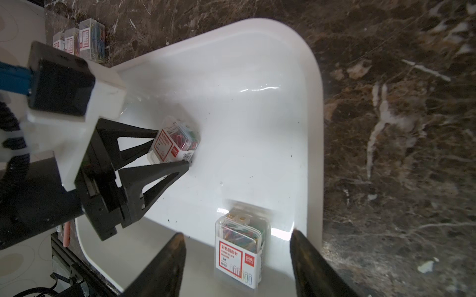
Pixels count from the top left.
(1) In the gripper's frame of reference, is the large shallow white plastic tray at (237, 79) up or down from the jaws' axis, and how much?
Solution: 6.9 cm up
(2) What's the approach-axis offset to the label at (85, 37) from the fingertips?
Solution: 30.9 cm
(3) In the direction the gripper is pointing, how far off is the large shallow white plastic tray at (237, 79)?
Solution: 12.6 cm
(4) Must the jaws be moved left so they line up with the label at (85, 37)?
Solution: Yes
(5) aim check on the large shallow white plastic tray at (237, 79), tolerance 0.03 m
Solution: No
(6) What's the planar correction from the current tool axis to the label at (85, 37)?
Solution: 29.6 cm left and 12.2 cm up
